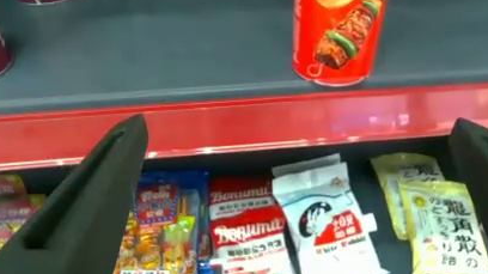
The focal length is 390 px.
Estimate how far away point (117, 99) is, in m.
0.287
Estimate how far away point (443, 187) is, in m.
0.727
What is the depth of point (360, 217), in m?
0.663
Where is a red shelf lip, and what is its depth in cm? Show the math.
Position in the image: (13, 141)
Opposite edges: (270, 97), (274, 147)
Span in pixels = √((274 − 270)² + (147 − 97)²) = 50 px
Physical span ≈ 3.9 cm
Distance from the camera = focal length × physical span / span in pixels = 390 × 3.9 / 50 = 30.4 cm
